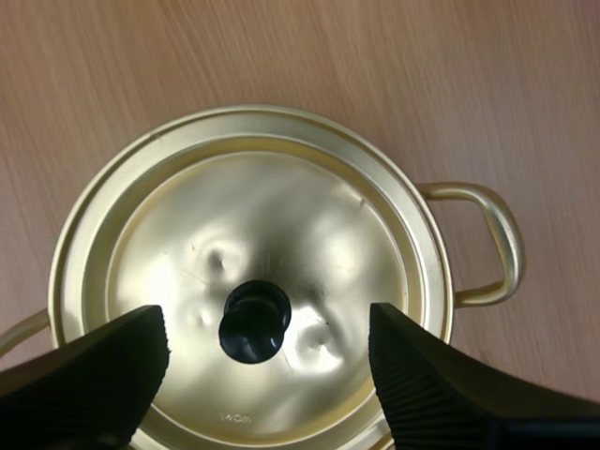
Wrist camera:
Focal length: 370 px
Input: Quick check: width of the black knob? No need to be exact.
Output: Side to side, the width of the black knob is about 24 millimetres.
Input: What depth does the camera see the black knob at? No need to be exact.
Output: The depth at the black knob is 130 millimetres.
